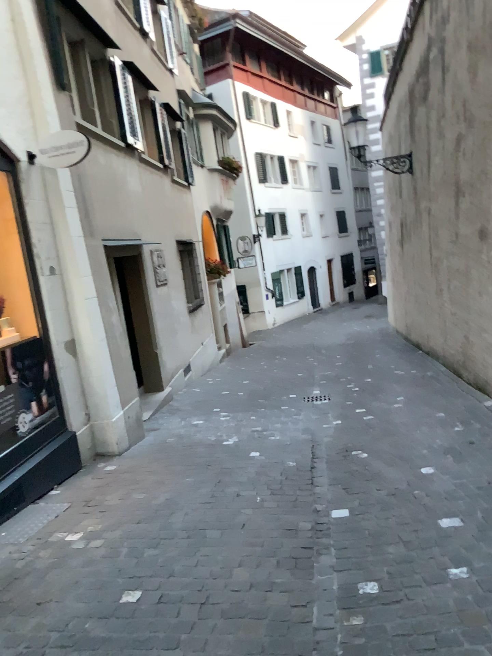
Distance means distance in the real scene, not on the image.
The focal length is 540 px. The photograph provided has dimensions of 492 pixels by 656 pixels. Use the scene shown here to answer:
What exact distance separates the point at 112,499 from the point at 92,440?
4.34 ft

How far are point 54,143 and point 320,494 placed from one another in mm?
3421

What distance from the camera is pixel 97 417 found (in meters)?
4.99

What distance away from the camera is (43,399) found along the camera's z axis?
4.35 m

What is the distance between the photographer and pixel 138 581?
8.69ft

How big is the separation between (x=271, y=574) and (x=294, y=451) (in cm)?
197

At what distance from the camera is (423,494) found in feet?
10.8

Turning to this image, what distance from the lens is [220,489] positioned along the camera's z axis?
381 cm

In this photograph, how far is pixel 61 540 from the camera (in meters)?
3.18

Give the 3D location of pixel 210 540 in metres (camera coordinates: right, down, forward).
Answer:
(-0.19, 1.22, 3.03)

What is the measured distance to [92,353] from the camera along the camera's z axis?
196 inches

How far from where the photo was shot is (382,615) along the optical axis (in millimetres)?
2199

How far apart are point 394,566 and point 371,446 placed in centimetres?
190

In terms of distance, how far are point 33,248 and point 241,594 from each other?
10.6ft

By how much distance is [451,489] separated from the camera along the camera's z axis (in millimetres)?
3289

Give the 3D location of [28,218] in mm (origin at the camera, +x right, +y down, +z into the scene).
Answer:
(-1781, -847, 4469)

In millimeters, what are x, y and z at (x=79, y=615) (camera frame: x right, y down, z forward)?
(-729, 1297, 2396)

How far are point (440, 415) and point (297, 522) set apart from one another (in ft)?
7.66
